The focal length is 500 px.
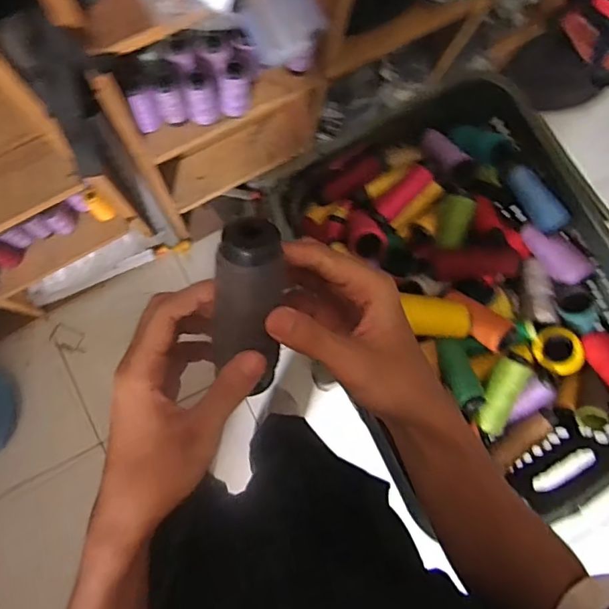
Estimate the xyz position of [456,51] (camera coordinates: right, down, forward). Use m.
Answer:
(0.317, -0.538, 1.040)

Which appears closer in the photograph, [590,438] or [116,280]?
[590,438]

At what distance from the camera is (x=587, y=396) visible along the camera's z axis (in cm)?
76.4

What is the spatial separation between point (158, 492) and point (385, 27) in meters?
0.810

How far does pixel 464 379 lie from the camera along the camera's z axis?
715 millimetres

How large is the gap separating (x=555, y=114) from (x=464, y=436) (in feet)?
5.639

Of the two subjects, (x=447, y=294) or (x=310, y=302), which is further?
(x=447, y=294)

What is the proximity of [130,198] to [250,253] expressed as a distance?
0.892m

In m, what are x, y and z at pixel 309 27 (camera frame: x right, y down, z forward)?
(0.006, -0.395, 0.676)

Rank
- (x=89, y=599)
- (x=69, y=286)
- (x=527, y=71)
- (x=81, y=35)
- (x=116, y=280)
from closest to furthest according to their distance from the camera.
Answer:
(x=89, y=599)
(x=81, y=35)
(x=69, y=286)
(x=116, y=280)
(x=527, y=71)

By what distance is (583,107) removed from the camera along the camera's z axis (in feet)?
5.262

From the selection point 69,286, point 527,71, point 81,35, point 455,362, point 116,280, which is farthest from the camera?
point 527,71

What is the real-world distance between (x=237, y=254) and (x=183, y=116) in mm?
602

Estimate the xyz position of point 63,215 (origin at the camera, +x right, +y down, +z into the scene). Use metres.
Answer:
(-0.503, -0.188, 0.979)

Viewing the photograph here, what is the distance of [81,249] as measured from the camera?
1.118 metres

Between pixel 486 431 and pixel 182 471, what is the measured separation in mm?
547

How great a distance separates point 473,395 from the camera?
699 millimetres

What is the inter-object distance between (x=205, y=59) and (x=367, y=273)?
552 millimetres

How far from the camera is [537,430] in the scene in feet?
2.430

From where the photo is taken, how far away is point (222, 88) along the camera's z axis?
728mm

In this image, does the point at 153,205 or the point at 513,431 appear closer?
the point at 513,431

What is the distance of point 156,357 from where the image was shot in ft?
0.904

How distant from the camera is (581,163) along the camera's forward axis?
1.716m
